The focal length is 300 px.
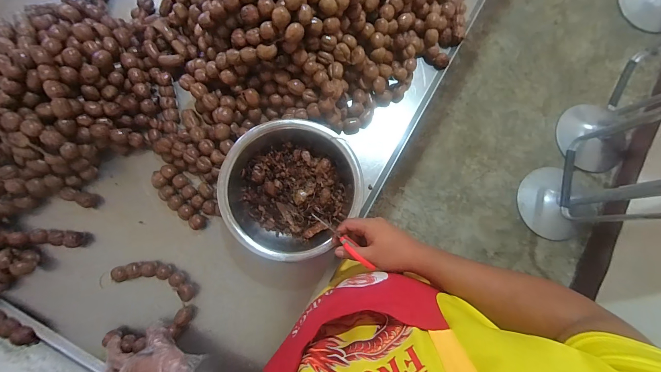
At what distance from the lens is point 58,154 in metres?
0.604

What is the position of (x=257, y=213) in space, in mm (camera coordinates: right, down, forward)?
(-164, 62, 673)

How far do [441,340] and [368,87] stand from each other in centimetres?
57.3

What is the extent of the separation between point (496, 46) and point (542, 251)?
1.106 m

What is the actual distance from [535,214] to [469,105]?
64.9cm

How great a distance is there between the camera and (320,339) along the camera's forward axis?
0.382 m

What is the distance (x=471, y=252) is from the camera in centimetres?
147.8

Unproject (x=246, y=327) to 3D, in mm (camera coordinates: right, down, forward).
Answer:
(-187, 314, 669)

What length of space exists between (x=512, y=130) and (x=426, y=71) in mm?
1062

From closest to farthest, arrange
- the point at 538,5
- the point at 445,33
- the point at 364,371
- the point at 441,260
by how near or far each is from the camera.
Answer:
1. the point at 364,371
2. the point at 441,260
3. the point at 445,33
4. the point at 538,5

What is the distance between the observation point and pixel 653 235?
139.7 centimetres

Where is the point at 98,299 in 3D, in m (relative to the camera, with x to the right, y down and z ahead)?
(-0.482, 0.236, 0.625)

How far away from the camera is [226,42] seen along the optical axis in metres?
0.641

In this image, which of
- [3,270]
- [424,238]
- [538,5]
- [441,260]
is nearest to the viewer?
[441,260]

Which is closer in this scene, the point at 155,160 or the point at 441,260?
the point at 441,260

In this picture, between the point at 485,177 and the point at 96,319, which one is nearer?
the point at 96,319

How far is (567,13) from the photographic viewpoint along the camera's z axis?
1.706 meters

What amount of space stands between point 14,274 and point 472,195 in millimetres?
1639

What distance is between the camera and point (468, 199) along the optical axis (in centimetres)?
151.6

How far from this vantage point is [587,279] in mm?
1403

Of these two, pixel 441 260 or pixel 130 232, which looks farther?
pixel 130 232

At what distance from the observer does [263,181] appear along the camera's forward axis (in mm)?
671

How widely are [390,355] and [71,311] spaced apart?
2.190ft
